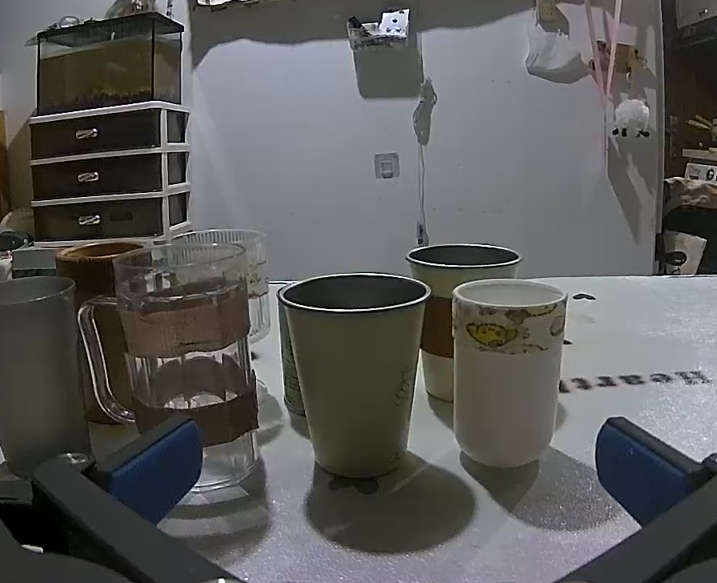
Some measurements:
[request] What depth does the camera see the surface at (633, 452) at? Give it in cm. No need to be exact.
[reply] ~12 cm.
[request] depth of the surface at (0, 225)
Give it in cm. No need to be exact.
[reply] ~129 cm.
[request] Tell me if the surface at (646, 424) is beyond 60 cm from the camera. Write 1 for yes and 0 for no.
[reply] 0
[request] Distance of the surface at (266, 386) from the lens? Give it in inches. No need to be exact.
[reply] ~18 in.
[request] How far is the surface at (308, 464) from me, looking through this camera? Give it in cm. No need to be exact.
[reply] ~34 cm.
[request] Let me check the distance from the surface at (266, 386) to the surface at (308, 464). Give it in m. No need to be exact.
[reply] ~0.13 m.
